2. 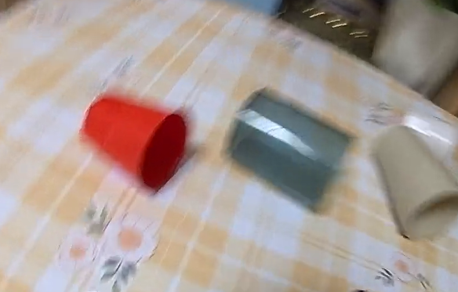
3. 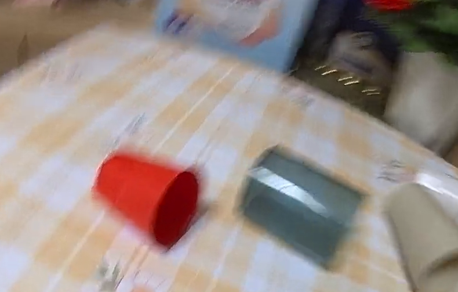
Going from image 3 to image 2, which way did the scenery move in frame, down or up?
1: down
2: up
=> 2
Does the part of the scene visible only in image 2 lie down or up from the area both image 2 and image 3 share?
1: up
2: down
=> 2
